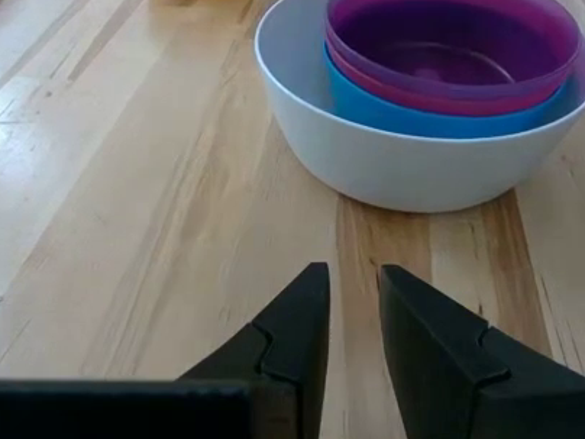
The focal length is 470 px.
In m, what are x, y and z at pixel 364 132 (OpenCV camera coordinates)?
(0.027, -0.033, 0.174)

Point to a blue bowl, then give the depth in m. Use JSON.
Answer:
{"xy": [427, 118], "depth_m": 0.190}

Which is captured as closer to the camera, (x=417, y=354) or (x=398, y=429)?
(x=417, y=354)

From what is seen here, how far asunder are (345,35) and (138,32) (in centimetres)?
18.1

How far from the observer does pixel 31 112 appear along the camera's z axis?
291 mm

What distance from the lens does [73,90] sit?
0.306 metres

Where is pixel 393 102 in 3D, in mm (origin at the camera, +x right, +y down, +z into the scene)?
(42, -49, 192)

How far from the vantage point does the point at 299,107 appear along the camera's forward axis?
18.8 centimetres

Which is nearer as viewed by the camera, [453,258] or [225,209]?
[453,258]

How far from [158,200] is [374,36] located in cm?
15.8

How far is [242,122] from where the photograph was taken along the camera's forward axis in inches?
10.90

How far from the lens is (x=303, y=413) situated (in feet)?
0.178

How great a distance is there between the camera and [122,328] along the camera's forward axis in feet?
0.624

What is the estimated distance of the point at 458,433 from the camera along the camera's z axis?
0.064 metres

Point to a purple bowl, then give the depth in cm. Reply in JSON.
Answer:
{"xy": [452, 34], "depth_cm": 27.0}

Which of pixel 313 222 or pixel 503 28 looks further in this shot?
pixel 503 28

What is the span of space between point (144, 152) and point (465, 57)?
0.194m

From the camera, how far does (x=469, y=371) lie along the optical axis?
0.060 meters

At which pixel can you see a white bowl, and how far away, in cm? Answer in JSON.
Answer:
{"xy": [427, 164], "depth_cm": 17.9}

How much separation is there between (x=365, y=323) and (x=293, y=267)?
0.041 meters
